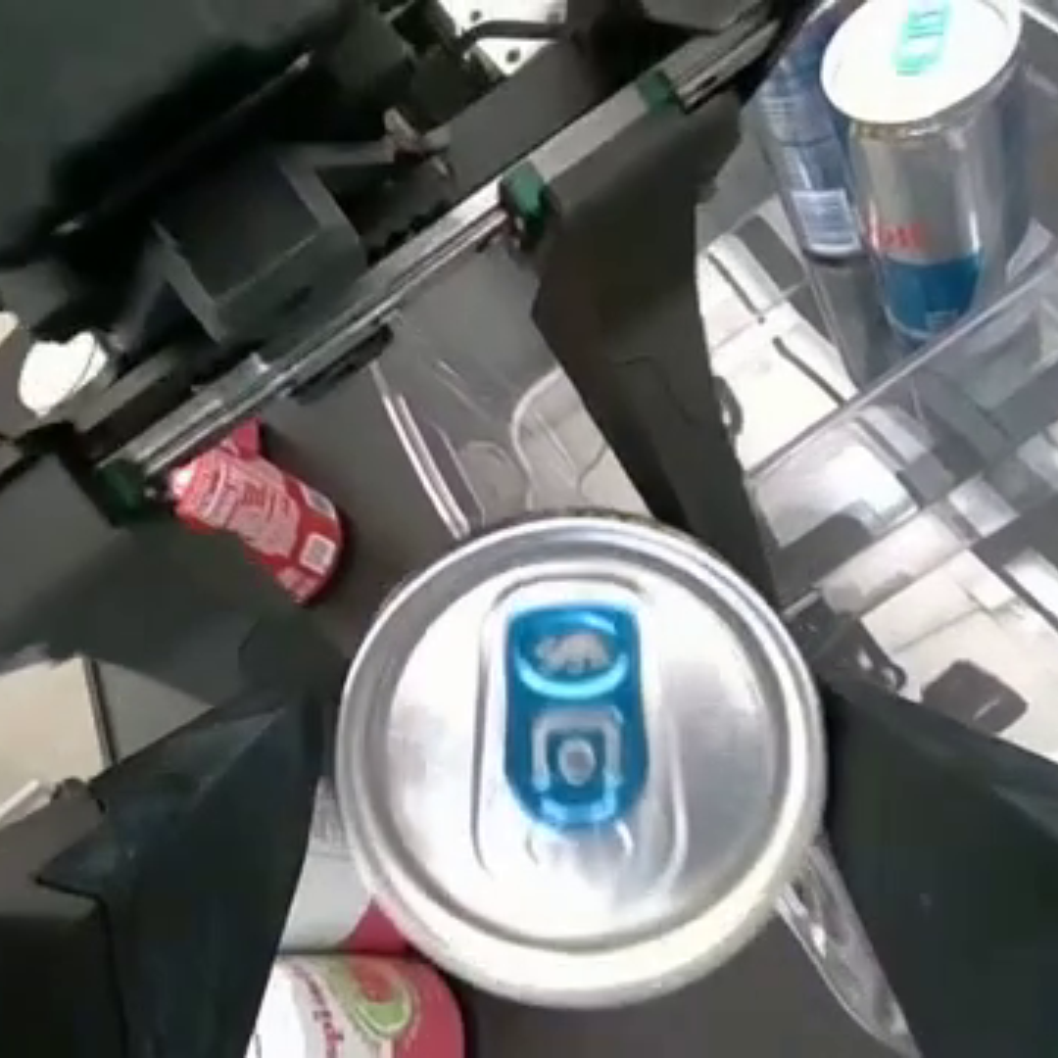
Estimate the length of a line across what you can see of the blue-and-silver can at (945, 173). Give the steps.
True size ≈ 5.3 cm
Endpoints: (850, 173), (1021, 173)
Size in the image = 1021 - 850 = 171 px
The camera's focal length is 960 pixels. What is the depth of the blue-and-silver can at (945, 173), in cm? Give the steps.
Distance = focal length × true size / size in the image = 960 × 5.3 / 171 = 29.8 cm
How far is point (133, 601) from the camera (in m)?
0.133
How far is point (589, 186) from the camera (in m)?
0.130
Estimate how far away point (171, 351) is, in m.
0.140
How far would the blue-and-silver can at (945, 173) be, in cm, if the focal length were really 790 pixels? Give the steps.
Distance = focal length × true size / size in the image = 790 × 5.3 / 171 = 24.5 cm
